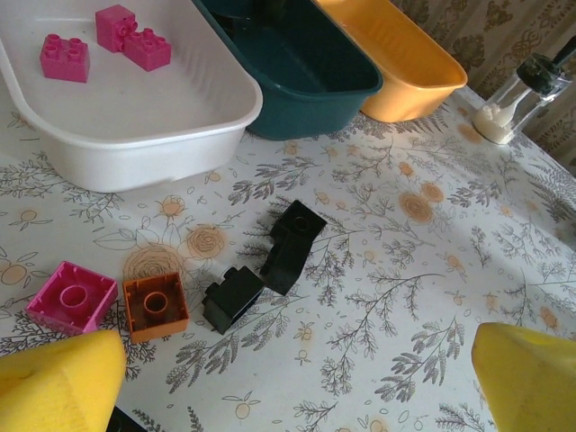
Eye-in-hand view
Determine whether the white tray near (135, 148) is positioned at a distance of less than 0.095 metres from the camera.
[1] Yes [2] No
[2]
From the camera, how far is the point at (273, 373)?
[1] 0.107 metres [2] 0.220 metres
[2]
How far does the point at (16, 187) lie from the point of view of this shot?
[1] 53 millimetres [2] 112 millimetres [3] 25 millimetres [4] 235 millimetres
[4]
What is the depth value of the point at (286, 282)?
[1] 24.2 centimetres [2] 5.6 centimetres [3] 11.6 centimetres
[1]
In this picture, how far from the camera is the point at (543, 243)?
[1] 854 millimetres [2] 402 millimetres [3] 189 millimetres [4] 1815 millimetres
[2]
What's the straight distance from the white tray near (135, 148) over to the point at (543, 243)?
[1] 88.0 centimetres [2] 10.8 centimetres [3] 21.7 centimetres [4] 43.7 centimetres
[4]
